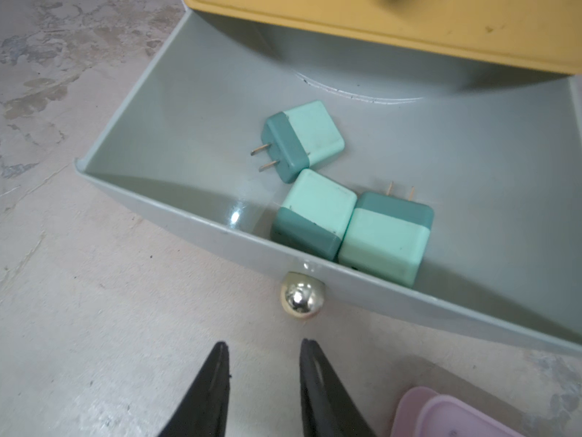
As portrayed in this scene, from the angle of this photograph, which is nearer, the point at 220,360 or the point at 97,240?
the point at 220,360

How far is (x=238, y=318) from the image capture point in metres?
0.17

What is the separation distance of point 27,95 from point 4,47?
8.2 centimetres

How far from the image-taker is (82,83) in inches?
8.93

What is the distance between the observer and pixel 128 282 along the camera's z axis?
167 mm

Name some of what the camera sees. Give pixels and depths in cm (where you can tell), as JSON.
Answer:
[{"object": "desk", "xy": [33, 245], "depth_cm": 16.7}, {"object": "bottom drawer", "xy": [184, 231]}]

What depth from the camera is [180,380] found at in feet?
0.49

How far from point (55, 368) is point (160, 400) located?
0.07 m

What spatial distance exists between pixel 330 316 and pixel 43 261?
0.21 m

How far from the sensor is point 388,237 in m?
0.15

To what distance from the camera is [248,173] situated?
7.48 inches

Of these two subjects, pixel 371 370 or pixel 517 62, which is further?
pixel 371 370

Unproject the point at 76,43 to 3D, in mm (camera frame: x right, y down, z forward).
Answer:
(-238, -181, 246)

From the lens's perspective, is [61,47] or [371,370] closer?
[371,370]

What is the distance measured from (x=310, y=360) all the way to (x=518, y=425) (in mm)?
174

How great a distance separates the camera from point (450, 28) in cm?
12.6

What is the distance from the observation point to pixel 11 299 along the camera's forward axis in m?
0.15

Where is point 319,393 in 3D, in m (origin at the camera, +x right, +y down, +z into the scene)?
(0.008, 0.046, 0.071)
